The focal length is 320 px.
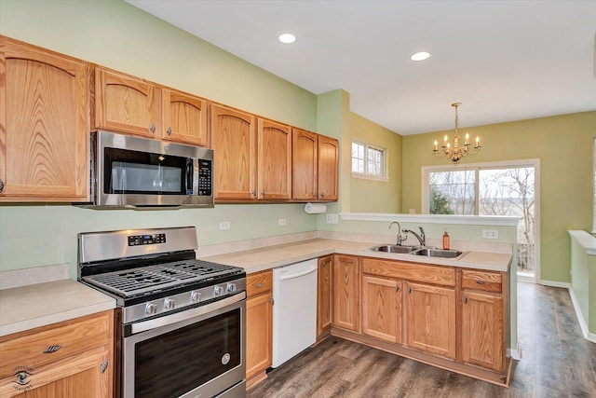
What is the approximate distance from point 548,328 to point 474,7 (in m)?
3.31

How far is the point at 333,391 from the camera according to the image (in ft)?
7.66

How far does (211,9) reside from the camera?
234cm

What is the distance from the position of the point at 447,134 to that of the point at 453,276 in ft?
14.4

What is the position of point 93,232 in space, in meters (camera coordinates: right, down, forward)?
(-1.29, 0.21, 2.03)

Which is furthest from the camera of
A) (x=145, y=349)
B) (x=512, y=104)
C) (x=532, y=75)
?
(x=512, y=104)

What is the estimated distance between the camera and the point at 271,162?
115 inches

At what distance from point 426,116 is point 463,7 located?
10.1 ft

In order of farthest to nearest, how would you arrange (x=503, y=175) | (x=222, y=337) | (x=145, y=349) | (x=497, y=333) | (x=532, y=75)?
(x=503, y=175), (x=532, y=75), (x=497, y=333), (x=222, y=337), (x=145, y=349)

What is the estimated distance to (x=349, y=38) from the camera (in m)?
2.75

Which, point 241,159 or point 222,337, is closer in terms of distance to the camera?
point 222,337

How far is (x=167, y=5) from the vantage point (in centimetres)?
229

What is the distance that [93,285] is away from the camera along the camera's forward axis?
70.4 inches

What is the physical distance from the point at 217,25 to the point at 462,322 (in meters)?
3.04

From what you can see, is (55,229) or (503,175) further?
(503,175)

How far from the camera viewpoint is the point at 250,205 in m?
3.16

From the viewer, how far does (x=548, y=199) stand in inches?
202

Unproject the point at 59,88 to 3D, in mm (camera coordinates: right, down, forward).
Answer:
(-1232, -572, 1653)

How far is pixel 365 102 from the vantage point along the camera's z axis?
4469 mm

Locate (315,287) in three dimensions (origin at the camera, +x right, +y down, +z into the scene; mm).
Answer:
(157, 808, 2928)

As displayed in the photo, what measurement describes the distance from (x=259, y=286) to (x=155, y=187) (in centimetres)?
101

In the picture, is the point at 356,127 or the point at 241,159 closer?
the point at 241,159

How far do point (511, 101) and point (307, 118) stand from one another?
2828mm
